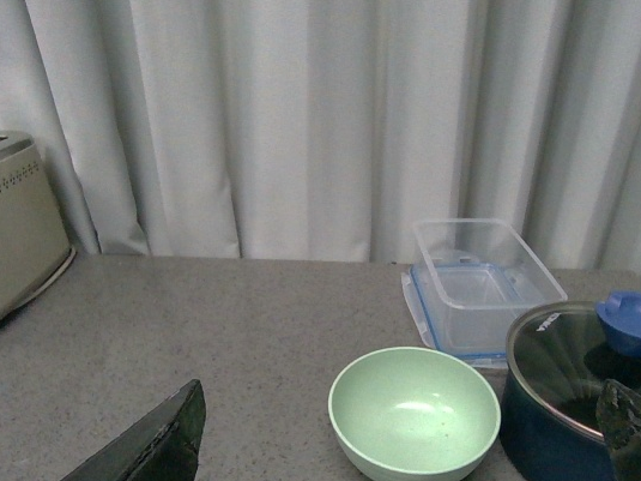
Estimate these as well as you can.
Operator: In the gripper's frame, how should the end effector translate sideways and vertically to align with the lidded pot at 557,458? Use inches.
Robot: Right by 5.7 in; down by 8.6 in.
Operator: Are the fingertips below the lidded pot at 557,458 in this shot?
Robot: No.
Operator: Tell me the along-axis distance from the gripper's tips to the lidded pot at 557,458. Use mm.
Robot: 165 mm.
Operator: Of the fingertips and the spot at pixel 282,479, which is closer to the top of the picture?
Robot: The fingertips.
